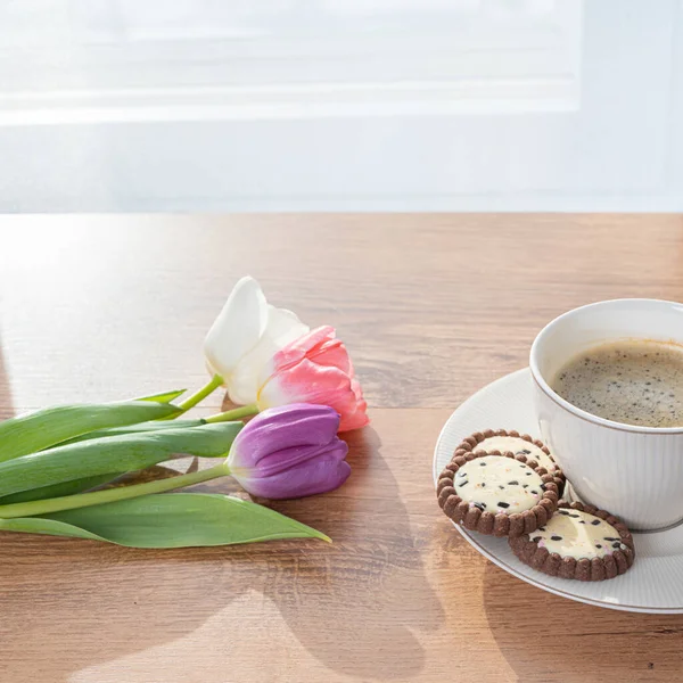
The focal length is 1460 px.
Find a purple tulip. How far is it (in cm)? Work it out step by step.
Position in the image: (290, 452)
Edge pixels: (227, 463), (345, 443)
Apparent size = sqrt((345 - 227)**2 + (463 - 443)**2) = 120 px
Real size ~ 5.4 cm
Depth = focal length * real size / apparent size = 1460 * 5.4 / 120 = 65.7 cm
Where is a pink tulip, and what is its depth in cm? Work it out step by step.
Position in the image: (314, 377)
Edge pixels: (271, 359), (367, 404)
Apparent size = sqrt((367 - 271)**2 + (404 - 359)**2) = 106 px
Real size ~ 5.0 cm
Depth = focal length * real size / apparent size = 1460 * 5.0 / 106 = 68.9 cm
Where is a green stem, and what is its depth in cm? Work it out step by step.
Position in the image: (198, 396)
Edge pixels: (163, 419), (221, 377)
Apparent size = sqrt((221 - 163)**2 + (419 - 377)**2) = 72 px
Real size ~ 3.5 cm
Depth = focal length * real size / apparent size = 1460 * 3.5 / 72 = 71.0 cm
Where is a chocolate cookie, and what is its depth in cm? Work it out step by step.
Position in the image: (577, 544)
Edge pixels: (510, 544), (632, 544)
Apparent size = 632 - 510 = 122 px
Real size ~ 5.0 cm
Depth = focal length * real size / apparent size = 1460 * 5.0 / 122 = 59.8 cm
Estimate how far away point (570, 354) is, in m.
0.670
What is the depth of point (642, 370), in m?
0.665
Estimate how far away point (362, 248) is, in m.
0.881
